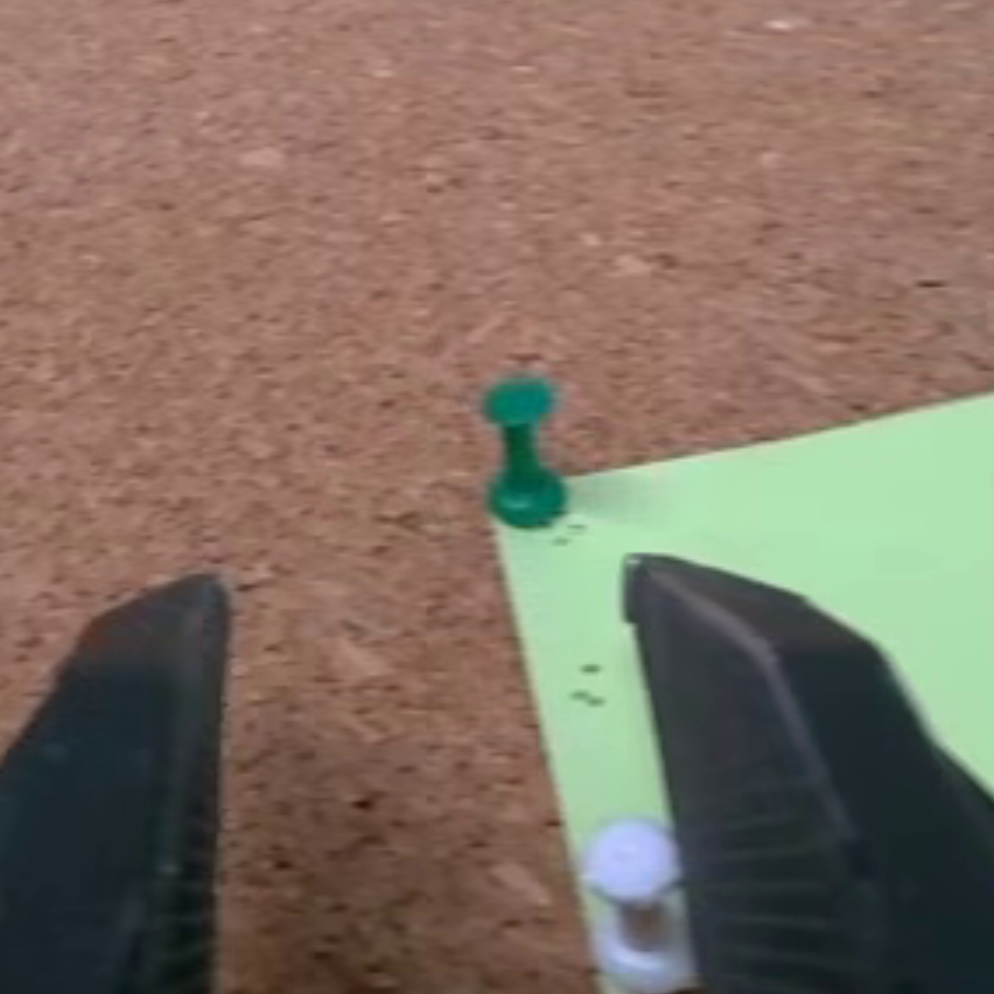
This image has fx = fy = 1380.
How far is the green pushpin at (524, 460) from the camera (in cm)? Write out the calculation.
Real span ≈ 1.4 cm
Edge pixels: (522, 376), (527, 526)
Span in the image = √((527 − 522)² + (526 − 376)²) = 150 px
Distance from the camera = focal length × real span / span in the image = 1380 × 1.4 / 150 = 12.9 cm
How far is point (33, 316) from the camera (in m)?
0.166
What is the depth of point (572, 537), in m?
0.129
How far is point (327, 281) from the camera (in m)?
0.163
